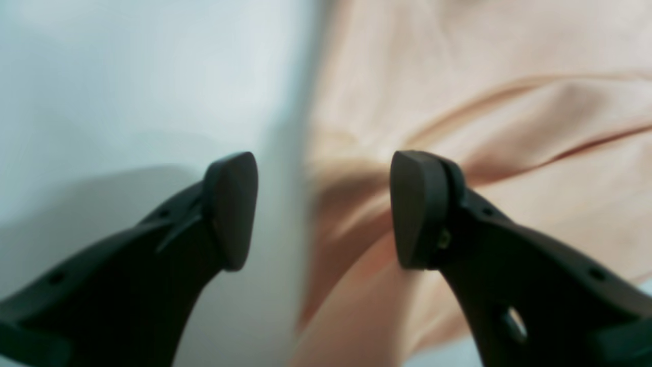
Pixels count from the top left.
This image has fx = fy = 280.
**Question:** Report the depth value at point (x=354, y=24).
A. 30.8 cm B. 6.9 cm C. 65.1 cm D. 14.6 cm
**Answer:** D.

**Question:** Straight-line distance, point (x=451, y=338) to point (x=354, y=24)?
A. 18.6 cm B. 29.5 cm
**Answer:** A.

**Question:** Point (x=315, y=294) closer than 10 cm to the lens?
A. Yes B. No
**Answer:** B.

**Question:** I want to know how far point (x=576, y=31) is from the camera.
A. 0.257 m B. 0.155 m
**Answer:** B.

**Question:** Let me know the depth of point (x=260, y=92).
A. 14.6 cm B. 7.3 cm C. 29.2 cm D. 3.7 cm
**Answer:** A.

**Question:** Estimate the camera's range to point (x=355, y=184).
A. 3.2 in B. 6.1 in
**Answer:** B.

